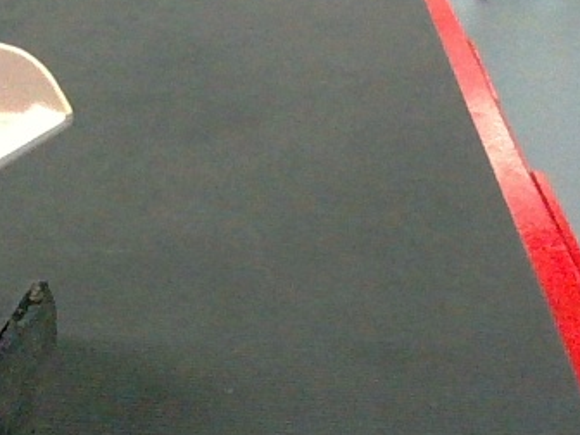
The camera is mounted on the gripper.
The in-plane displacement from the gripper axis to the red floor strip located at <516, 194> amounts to 6.7 inches to the right and 8.4 inches down.
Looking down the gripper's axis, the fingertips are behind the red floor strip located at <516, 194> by 14.1 inches.
